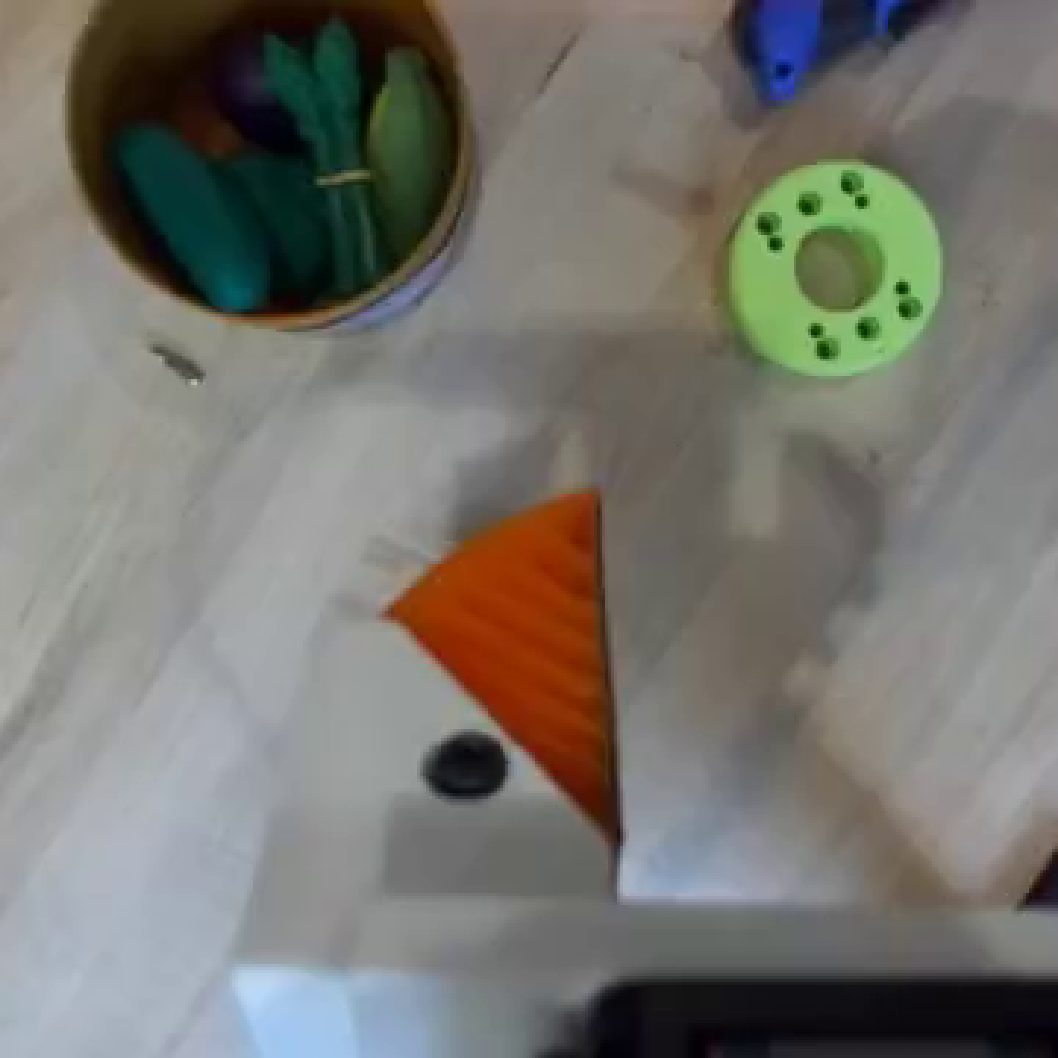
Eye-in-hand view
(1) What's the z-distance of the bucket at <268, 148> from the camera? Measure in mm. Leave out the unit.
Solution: 432
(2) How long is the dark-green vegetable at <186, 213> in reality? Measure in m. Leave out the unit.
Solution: 0.078
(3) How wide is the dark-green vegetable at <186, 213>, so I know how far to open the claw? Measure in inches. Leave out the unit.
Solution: 1.1
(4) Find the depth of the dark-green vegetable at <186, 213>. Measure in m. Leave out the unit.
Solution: 0.389
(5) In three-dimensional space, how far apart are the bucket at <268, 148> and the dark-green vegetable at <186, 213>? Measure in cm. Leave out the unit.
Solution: 6.1
